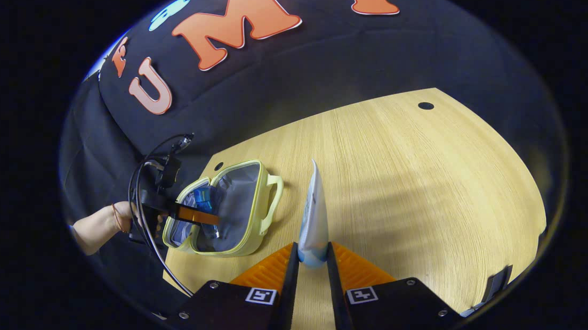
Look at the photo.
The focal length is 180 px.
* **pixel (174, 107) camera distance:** 21.8 inches
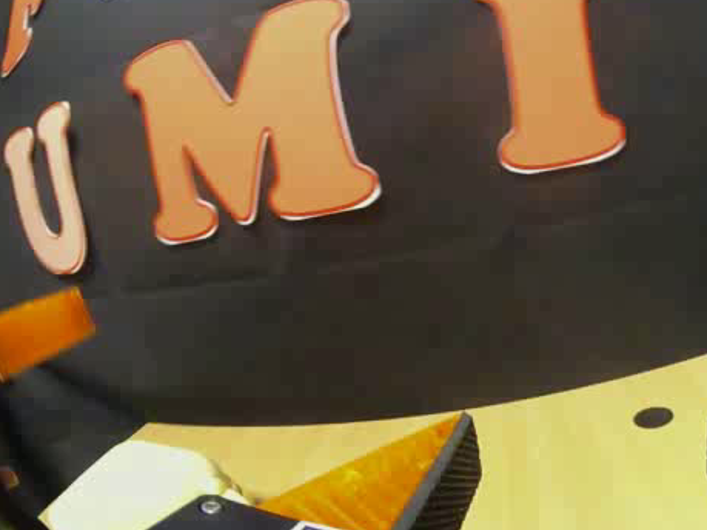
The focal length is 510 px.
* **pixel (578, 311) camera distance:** 24.3 inches
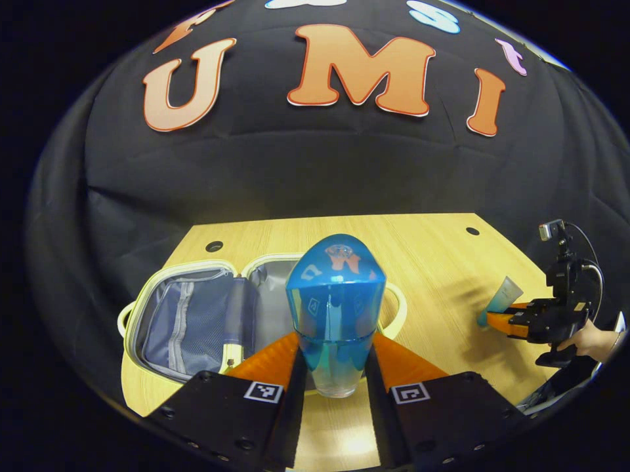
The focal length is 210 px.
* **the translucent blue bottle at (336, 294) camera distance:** 3.0 inches
